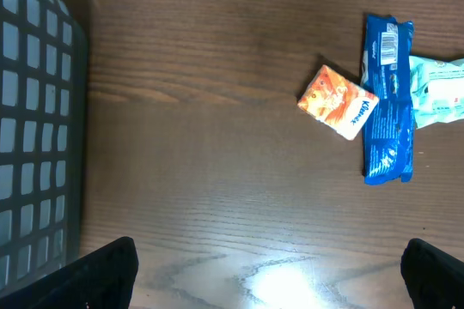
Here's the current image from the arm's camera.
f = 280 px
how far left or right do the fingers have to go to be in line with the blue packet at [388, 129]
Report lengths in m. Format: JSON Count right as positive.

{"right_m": 0.129}

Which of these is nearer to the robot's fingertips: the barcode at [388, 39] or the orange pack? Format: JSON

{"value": "orange pack"}

